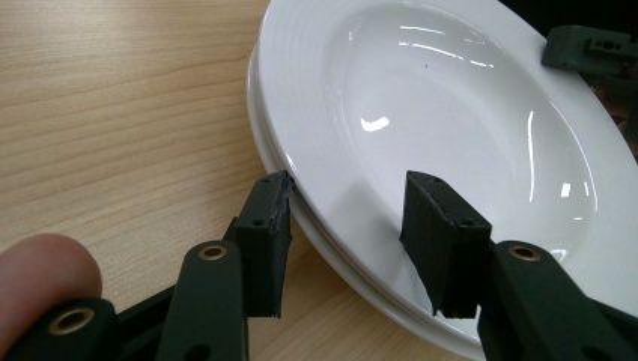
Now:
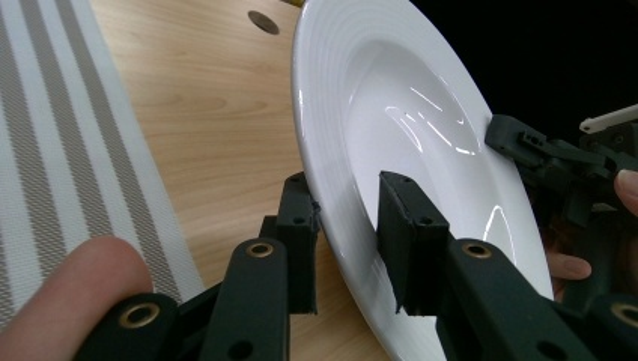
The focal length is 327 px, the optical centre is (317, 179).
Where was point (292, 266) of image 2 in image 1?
on the gripper
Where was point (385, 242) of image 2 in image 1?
on the gripper
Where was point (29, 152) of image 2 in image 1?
out of view
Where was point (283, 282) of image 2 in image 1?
on the gripper
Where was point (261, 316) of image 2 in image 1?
on the gripper
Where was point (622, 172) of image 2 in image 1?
out of view
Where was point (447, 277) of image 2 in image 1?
on the gripper
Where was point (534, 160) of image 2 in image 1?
moved
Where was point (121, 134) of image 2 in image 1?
out of view
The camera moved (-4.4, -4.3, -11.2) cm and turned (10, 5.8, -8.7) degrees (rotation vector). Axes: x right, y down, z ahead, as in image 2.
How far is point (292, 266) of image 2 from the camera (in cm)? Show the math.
In image 1: it moves with the camera, so can't triangulate
Depth ≈ 7.6 cm
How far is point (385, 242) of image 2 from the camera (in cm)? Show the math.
In image 1: it moves with the camera, so can't triangulate
Depth ≈ 9.3 cm
